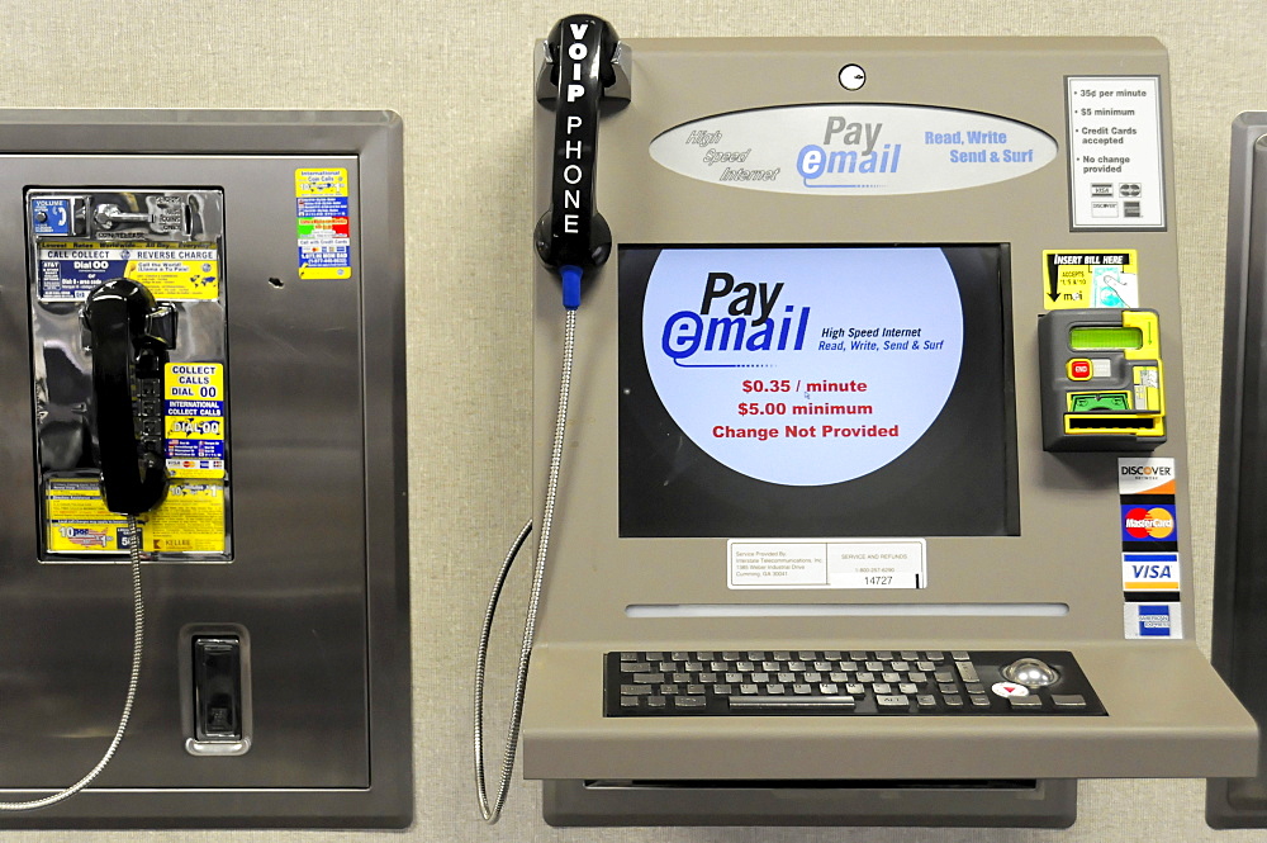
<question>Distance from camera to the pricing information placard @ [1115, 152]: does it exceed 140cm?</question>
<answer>no</answer>
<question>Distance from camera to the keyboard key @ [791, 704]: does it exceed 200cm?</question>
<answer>no</answer>
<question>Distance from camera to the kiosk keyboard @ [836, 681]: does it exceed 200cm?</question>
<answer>no</answer>
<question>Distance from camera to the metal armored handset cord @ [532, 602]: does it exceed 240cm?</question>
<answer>no</answer>
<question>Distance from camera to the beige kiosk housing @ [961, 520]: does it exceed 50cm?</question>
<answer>yes</answer>
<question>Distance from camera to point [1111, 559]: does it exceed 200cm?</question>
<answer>no</answer>
